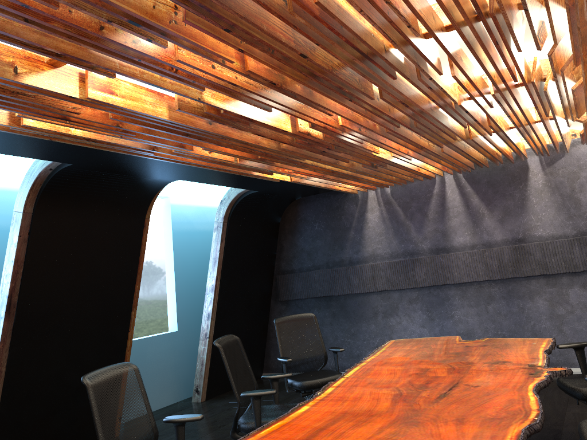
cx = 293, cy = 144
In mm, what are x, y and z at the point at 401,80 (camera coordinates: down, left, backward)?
(-497, -837, -3892)

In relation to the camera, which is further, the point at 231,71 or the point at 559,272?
the point at 559,272

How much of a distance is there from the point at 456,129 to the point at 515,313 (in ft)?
11.4

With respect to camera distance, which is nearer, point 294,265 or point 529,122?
point 529,122

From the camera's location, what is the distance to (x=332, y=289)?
8624 mm

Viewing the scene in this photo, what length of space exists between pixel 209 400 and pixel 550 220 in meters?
5.75

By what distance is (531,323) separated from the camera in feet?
23.0

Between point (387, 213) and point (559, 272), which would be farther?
point (387, 213)

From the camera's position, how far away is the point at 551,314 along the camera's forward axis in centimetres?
692

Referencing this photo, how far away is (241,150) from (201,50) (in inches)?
85.3

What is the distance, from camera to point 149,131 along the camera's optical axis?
13.3 feet

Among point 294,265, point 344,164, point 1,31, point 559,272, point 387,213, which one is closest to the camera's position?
point 1,31

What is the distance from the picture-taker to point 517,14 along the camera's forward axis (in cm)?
304

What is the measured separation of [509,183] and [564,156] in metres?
0.82

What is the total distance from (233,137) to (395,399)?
7.86 ft

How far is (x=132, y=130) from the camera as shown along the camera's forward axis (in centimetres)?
390

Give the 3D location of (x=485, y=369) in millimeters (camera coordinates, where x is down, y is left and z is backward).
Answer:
(1714, -1463, -3824)

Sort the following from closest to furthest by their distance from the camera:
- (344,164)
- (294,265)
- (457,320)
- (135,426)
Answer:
(135,426) → (344,164) → (457,320) → (294,265)

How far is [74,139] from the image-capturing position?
3.95 meters

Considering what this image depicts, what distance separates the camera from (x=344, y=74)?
345 cm

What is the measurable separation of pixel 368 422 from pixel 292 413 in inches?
24.1

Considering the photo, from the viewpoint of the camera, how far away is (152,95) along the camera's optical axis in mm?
3680

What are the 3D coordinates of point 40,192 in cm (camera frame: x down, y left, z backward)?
(50, 267, -531)
